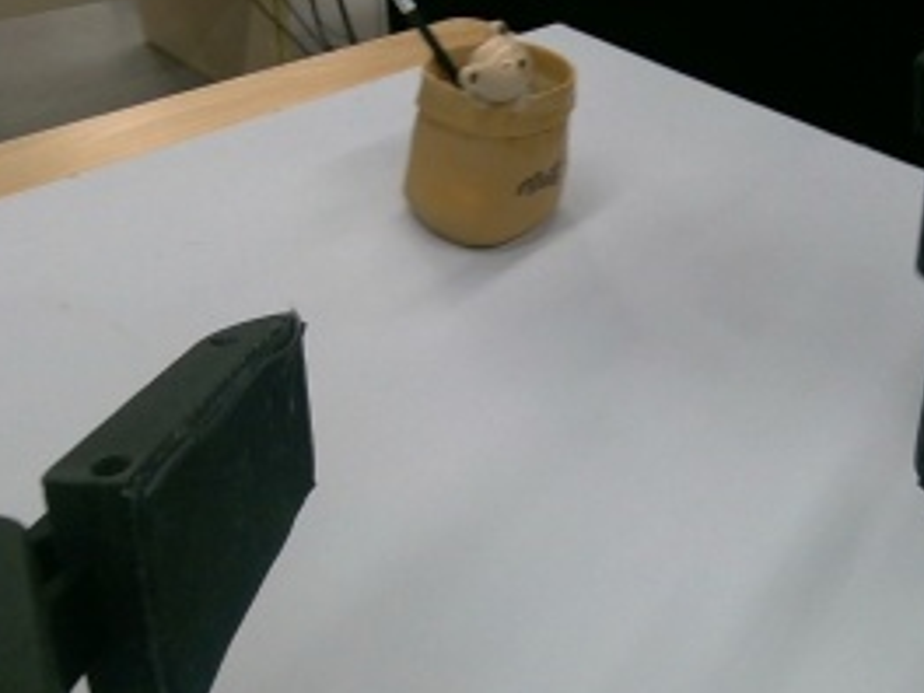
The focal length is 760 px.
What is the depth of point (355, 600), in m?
0.23
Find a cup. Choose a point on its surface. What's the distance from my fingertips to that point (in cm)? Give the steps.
Where the fingertips would meet: pixel (605, 350), depth ≈ 11.2 cm
Cup: pixel (488, 162), depth ≈ 34.9 cm
Forward = object depth - fingertip depth = 34.9 - 11.2 = 23.7 cm
Right of the fingertips ≈ -3.1 cm
Down from the fingertips ≈ -7.2 cm
Distance = √(forward² + right² + down²) = √(23.7² + (-3.1)² + (-7.2)²) = 25.0 cm
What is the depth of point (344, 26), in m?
1.77
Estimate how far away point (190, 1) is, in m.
1.70
